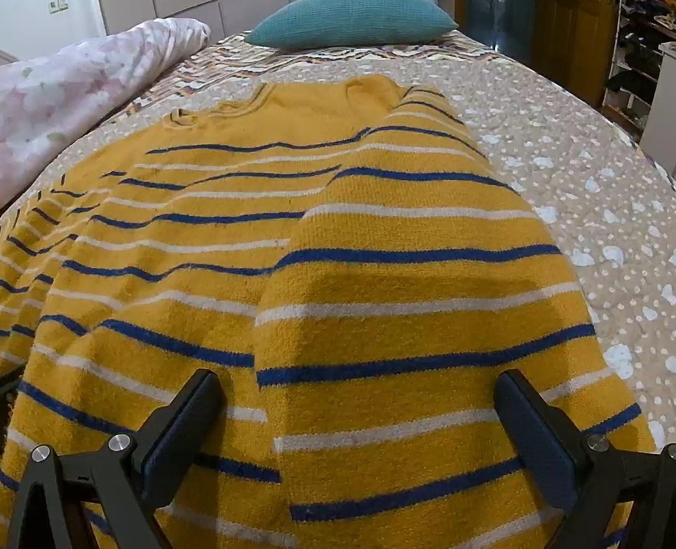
How far off is the spot at pixel column 407, row 144 from whoever took this picture?
a. 102 millimetres b. 154 millimetres
b

Find the real distance, not the image one, between the spot at pixel column 542, row 138 and the spot at pixel column 185, row 119.
a. 179 millimetres b. 359 millimetres
b

What's the distance to the spot at pixel column 542, row 138 from the camera position?
a. 214 millimetres b. 323 millimetres
a

depth of the spot at pixel column 155, row 74 relative to the spot at pixel column 185, row 119, how much more
a. 375 millimetres b. 233 millimetres
a

If I drew a straight line from the spot at pixel column 163, row 129 to the spot at pixel column 389, row 27, how long would it be?
a. 806 millimetres b. 459 millimetres c. 261 millimetres
b

